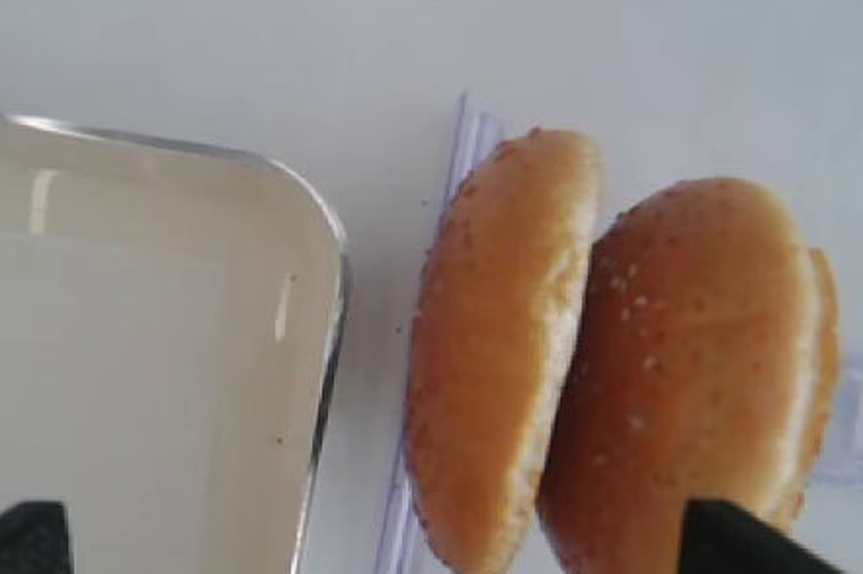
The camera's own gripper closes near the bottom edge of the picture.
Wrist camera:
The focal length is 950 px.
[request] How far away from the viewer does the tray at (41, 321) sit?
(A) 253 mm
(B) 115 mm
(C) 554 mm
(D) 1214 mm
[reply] (A) 253 mm
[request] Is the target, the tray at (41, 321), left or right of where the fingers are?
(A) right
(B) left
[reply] (B) left
